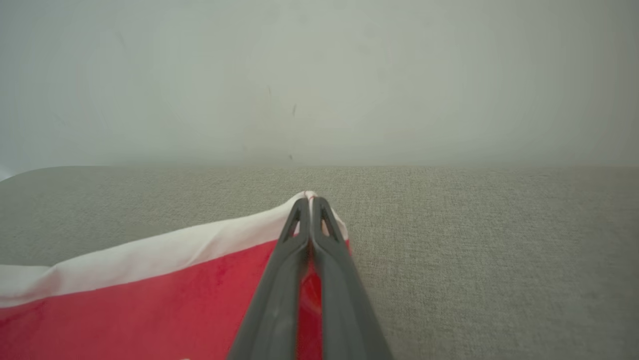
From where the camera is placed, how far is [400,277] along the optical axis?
15.8 cm

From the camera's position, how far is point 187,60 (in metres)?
0.35

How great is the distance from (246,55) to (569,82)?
0.39 meters

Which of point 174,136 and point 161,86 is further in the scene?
point 174,136

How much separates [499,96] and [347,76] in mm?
186

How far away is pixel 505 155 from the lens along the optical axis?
335 mm

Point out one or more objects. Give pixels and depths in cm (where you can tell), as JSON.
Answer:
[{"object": "garment", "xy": [150, 300]}, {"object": "pale wall", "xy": [319, 75], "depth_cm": 32.3}]

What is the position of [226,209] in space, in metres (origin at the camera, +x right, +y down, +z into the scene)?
(-0.085, 0.029, 0.232)

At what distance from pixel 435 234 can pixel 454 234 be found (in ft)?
0.04

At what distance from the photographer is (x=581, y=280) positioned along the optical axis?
142 millimetres

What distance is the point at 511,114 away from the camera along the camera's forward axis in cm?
30.0

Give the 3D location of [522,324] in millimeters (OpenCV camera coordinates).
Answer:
(112, 79, 129)

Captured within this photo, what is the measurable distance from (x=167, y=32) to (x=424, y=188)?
38.5 cm

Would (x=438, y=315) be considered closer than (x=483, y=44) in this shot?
Yes

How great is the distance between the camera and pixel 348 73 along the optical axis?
314 mm

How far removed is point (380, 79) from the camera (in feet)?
1.02

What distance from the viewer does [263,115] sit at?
37.9cm

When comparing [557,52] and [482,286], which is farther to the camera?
[557,52]
